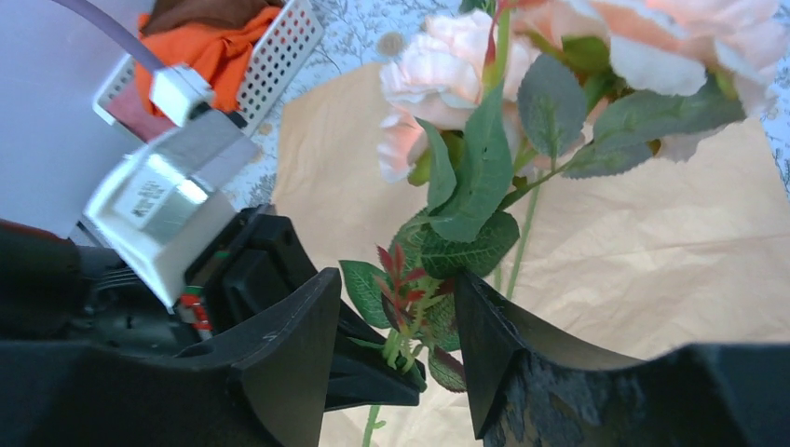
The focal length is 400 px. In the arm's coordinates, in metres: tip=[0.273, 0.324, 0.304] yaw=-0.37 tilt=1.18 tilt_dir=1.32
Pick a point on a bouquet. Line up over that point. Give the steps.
Bouquet: pixel (541, 90)
Where the gripper would land: (405, 282)
Error right in the picture: about 0.055 m
Error up in the picture: about 0.042 m
Picture right, in the arm's axes = (cos(yaw), sin(yaw)) = (cos(-0.37), sin(-0.37)) = (0.932, -0.362)
Picture up, in the arm's axes = (-sin(yaw), cos(yaw)) = (0.362, 0.932)
Move = error right * picture right + error up * picture up = 0.055 * (0.932, -0.362) + 0.042 * (0.362, 0.932) = (0.066, 0.019) m
Goal = tip + move = (0.273, 0.324) + (0.066, 0.019) = (0.339, 0.343) m
Length of the move = sqrt(0.066^2 + 0.019^2) = 0.069 m
Lined up before the move (within 0.02 m)? 0.069 >= 0.02, so no
